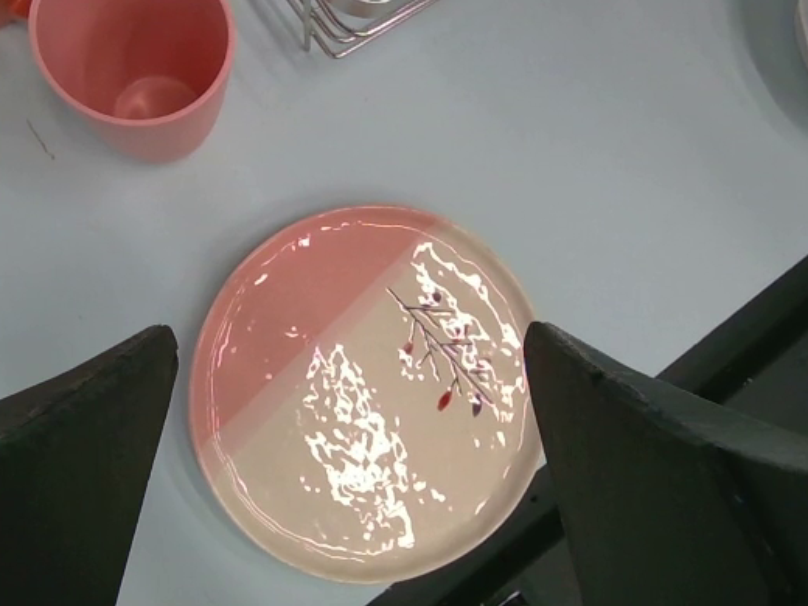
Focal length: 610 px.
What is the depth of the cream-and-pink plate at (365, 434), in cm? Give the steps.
Actual size ≈ 20.6 cm
Edges: (348, 208), (377, 581)
Apparent size = √((377 - 348)² + (581 - 208)²) = 374 px
Depth = focal length × actual size / apparent size = 610 × 20.6 / 374 = 33.6 cm
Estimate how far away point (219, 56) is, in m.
0.263
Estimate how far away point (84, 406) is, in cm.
10.1
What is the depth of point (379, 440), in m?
0.339
